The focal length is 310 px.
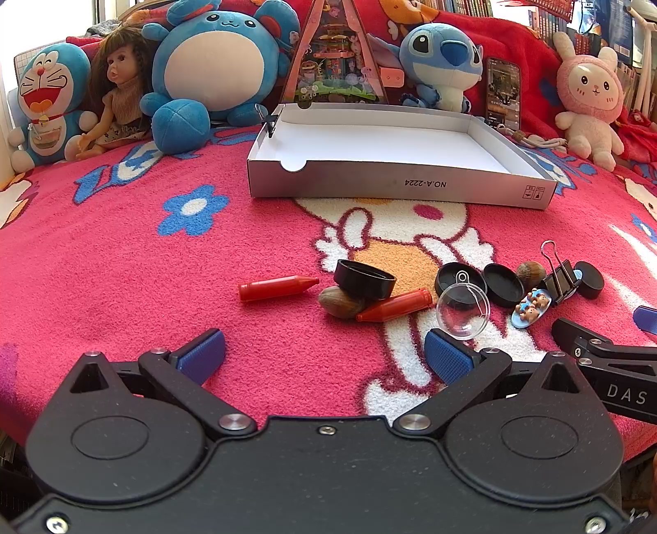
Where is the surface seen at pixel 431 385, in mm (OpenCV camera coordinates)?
(49, 59, 130)

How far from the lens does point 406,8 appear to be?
40.5 cm

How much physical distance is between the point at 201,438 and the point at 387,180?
22.9 cm

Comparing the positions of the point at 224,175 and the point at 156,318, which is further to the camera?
the point at 224,175

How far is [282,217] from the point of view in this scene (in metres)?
0.23

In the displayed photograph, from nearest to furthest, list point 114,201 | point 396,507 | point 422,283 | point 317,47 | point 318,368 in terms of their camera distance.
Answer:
point 396,507 → point 318,368 → point 422,283 → point 114,201 → point 317,47

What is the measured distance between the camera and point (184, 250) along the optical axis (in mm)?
202

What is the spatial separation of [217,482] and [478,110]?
0.64m

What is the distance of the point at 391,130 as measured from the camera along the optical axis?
1.319ft

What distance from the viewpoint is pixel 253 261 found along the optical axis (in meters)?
0.20

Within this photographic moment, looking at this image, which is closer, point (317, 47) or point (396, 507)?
point (396, 507)

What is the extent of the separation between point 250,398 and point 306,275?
0.274 feet

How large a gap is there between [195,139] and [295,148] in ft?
0.42

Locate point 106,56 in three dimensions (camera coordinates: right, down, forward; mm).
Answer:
(-358, -329, 316)

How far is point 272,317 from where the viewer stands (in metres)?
0.16

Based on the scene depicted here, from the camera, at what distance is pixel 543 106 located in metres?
0.48

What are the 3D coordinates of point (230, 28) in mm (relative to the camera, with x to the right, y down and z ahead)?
(-139, -334, 334)

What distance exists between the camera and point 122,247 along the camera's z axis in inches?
7.97

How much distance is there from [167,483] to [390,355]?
12.2 centimetres

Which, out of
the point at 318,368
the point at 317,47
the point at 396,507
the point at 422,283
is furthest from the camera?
the point at 317,47

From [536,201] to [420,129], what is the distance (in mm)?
222

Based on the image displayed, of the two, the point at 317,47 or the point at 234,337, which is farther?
the point at 317,47

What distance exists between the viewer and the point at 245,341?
0.15 meters
